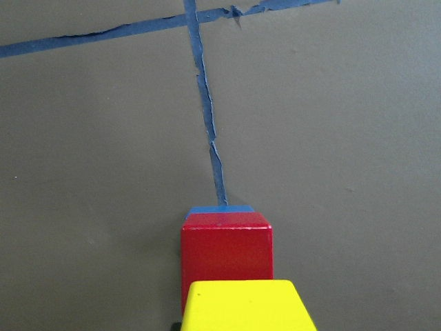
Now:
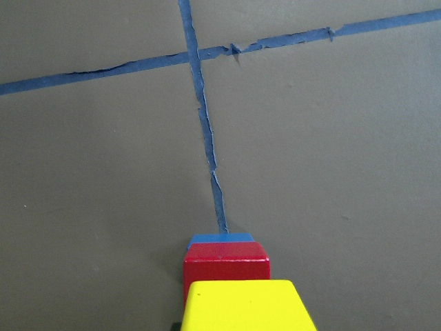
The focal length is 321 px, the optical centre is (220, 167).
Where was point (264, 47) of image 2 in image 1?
[267, 9]
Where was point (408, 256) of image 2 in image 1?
[413, 229]
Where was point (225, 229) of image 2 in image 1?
[225, 201]
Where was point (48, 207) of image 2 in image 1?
[40, 178]
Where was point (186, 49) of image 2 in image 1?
[184, 11]
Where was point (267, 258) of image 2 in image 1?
[269, 226]
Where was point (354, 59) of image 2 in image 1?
[362, 23]
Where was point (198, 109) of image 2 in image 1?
[197, 76]
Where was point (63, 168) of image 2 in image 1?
[55, 138]
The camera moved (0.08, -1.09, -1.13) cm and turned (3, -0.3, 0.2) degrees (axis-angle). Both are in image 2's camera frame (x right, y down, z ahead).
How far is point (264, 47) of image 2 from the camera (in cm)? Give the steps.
Same point in image 1: (267, 9)
Lens distortion: small
With the camera's turn undone = (267, 9) rotated by (-3, 0.3, -0.2) degrees = (267, 29)
Disparity in y = 29 - 47 = -18 px
Pixels from centre = 29 - 167 = -138 px
Depth = (focal length · move down - pixels from centre · move ahead) / disparity = (321 · (-1.09) - (-138) · (-1.13)) / (-18) = (-349.89 - 155.94) / (-18) = -505.83 / (-18) = 28.1 cm
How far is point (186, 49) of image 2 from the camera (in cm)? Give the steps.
Same point in image 1: (184, 11)
Lens distortion: small
With the camera's turn undone = (184, 11) rotated by (-3, 0.3, -0.2) degrees = (186, 31)
Disparity in y = 31 - 49 = -18 px
Pixels from centre = 31 - 167 = -136 px
Depth = (focal length · move down - pixels from centre · move ahead) / disparity = (321 · (-1.09) - (-136) · (-1.13)) / (-18) = (-349.89 - 153.68) / (-18) = -503.57 / (-18) = 28.0 cm
